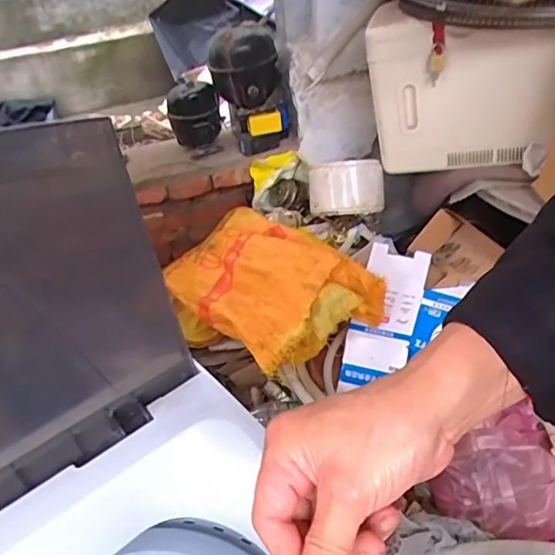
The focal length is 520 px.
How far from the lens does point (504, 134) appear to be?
115.2cm

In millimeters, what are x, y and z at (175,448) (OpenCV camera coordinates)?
(-95, 160, 486)

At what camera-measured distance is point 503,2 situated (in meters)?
1.02

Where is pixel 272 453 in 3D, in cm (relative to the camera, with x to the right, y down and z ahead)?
(-0.3, 9.6, 28.2)

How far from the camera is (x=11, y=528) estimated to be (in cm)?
43.0

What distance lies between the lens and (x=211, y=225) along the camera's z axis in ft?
4.95

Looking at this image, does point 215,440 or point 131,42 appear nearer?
point 215,440

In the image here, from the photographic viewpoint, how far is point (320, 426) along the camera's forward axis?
10.85 inches

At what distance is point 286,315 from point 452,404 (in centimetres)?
86.2

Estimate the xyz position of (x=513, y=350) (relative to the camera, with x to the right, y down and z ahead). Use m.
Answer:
(0.128, 0.040, 0.287)

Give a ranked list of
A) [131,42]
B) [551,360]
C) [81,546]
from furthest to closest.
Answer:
1. [131,42]
2. [81,546]
3. [551,360]

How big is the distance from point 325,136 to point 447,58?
361 millimetres

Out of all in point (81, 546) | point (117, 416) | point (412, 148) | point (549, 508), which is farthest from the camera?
point (412, 148)

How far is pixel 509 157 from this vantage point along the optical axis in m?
1.15

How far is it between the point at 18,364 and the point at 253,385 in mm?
609

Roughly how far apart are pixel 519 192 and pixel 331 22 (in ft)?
2.04

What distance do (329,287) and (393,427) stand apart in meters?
0.85

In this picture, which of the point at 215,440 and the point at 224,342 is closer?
the point at 215,440

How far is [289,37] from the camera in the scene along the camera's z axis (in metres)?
1.33

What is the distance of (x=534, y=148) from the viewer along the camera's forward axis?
3.621 feet

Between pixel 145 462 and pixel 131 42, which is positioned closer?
pixel 145 462

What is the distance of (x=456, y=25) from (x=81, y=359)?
3.857ft

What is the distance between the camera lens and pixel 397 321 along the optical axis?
1159 mm
